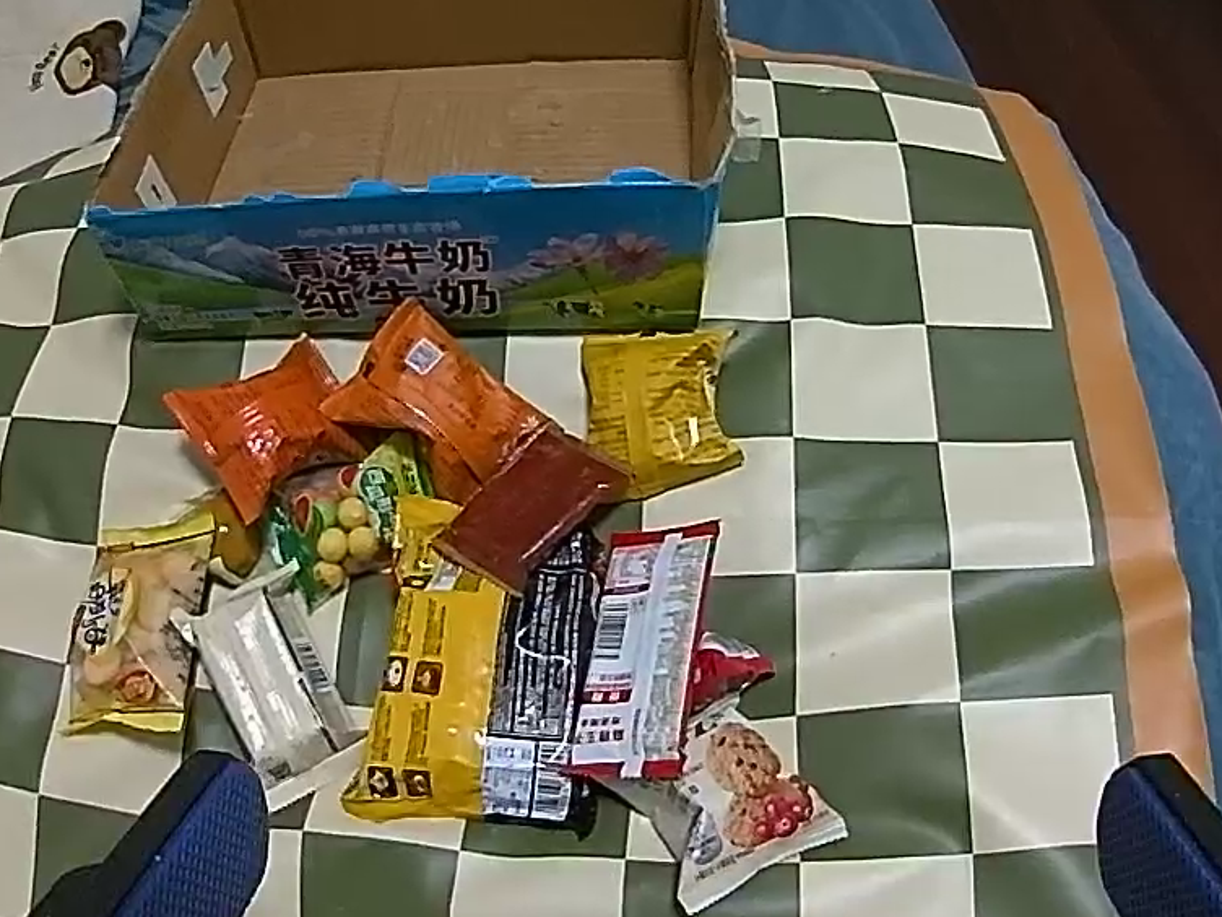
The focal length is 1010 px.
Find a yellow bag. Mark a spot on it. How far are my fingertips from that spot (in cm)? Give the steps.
Where the fingertips would meet: pixel (685, 747), depth ~ 12.9 cm
Yellow bag: pixel (655, 421), depth ~ 51.6 cm
Ahead = object depth - fingertip depth = 51.6 - 12.9 = 38.7 cm
Right of the fingertips ~ -1.2 cm
Down from the fingertips ~ -6.1 cm
Distance = sqrt(ahead**2 + right**2 + down**2) = sqrt(38.7**2 + (-1.2)**2 + (-6.1)**2) = 39.2 cm
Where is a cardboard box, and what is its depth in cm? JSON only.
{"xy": [493, 129], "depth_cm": 61.6}
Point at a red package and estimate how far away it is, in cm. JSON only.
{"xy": [259, 430], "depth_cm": 49.6}
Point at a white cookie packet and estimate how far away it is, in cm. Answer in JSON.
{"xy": [736, 810], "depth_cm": 44.0}
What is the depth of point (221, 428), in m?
0.49
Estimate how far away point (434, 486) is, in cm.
51.6
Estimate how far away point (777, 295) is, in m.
0.56
